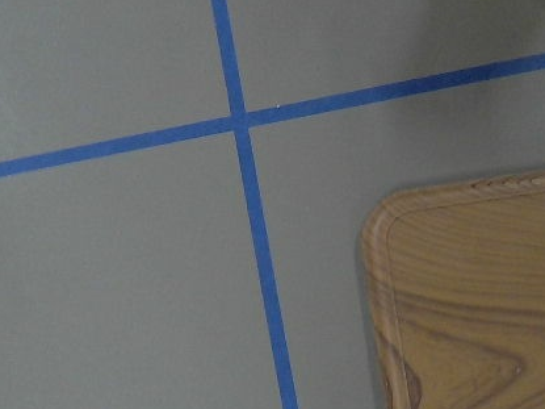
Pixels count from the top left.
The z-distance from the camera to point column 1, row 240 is 42.8cm.
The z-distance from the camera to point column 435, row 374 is 38.0cm.
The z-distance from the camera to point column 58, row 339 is 41.6cm.
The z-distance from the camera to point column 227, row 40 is 43.5cm.
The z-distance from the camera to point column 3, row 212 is 43.1cm.
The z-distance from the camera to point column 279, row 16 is 43.5cm.
